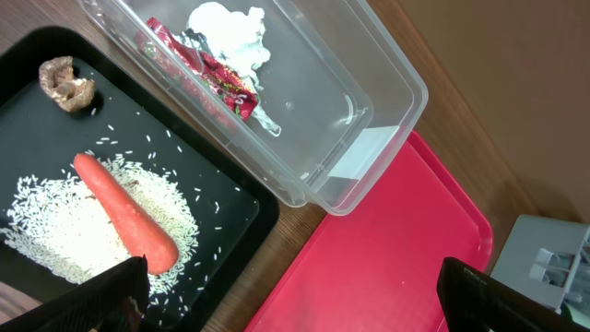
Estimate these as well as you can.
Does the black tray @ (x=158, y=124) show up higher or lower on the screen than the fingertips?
higher
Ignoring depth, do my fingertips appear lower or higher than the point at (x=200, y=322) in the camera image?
higher
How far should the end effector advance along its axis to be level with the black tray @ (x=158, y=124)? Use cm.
22.5
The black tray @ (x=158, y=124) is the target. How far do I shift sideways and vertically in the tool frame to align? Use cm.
14.2 left, 2.4 down
